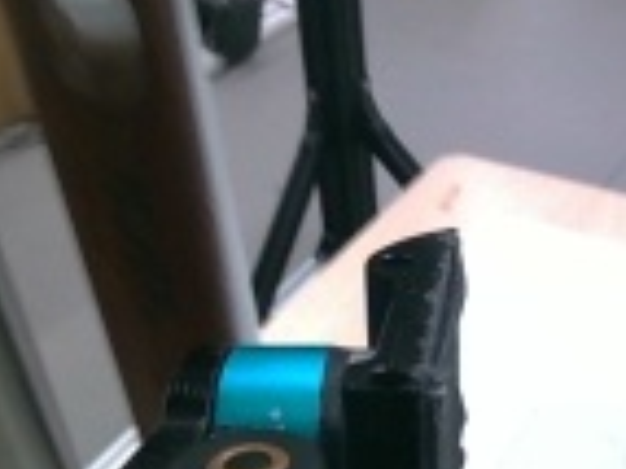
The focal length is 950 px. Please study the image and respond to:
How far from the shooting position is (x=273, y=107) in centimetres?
232.8

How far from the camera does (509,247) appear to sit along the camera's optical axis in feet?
2.421

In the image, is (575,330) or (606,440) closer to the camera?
(606,440)

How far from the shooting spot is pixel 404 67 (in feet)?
7.997

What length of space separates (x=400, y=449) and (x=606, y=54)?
248.6 centimetres

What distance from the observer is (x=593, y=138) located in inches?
80.97

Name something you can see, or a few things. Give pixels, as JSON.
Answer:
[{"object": "ladle handle", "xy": [94, 72]}]

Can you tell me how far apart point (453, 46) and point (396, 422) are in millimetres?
2530

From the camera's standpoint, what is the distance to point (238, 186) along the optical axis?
2062mm

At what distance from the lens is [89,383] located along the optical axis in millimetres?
1605

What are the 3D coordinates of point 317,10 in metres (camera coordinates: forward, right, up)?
(1.510, 0.014, 0.346)

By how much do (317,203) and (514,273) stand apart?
3.829ft

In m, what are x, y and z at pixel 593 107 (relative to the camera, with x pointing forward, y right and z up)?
(2.170, 0.660, 0.300)

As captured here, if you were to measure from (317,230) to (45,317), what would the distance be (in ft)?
1.632

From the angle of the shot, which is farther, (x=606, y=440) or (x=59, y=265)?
(x=59, y=265)

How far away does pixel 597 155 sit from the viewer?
1.997m

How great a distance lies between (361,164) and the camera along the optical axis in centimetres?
165.5
